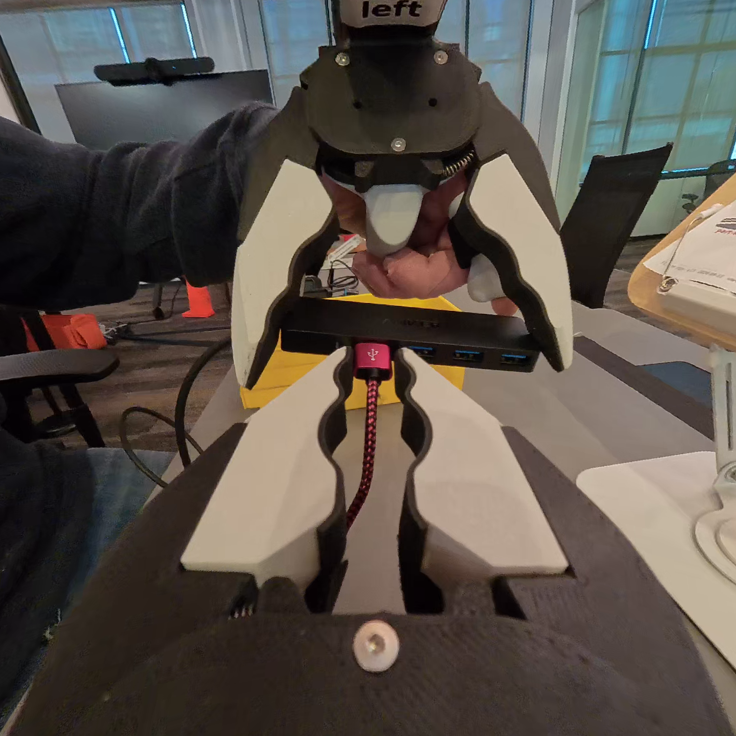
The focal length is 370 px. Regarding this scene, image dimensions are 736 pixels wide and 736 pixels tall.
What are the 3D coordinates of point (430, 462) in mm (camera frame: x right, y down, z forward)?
(14, 21, 82)

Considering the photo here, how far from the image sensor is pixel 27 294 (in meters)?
0.342

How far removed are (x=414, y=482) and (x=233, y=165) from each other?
10.50 inches

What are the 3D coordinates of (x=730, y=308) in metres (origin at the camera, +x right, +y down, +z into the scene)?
(0.208, -0.033, 0.212)

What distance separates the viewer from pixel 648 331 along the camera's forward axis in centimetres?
64.9

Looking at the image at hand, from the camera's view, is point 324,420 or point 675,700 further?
point 324,420

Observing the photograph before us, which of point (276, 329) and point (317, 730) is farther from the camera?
point (276, 329)

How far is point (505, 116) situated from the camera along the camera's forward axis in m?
0.164

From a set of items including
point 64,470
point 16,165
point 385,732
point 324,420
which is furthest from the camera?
point 64,470

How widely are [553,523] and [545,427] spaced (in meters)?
0.391

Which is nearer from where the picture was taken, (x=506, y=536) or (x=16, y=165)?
(x=506, y=536)

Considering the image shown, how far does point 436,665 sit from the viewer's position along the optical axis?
0.045 m

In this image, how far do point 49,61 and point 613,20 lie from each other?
6.141 meters

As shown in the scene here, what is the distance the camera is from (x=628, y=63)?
4.629m

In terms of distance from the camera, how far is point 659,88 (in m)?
4.744

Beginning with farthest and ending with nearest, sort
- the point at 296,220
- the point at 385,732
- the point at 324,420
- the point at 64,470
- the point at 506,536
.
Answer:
the point at 64,470, the point at 296,220, the point at 324,420, the point at 506,536, the point at 385,732

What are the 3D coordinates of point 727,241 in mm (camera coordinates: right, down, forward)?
(243, -84, 253)

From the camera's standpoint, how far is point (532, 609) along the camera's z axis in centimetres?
5.5

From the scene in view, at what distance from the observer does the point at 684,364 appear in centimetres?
52.7

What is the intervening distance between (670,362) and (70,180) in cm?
73.0

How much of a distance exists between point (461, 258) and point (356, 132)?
0.250 feet

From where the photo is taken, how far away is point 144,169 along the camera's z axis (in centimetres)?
30.1

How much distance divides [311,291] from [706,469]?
40.99 inches
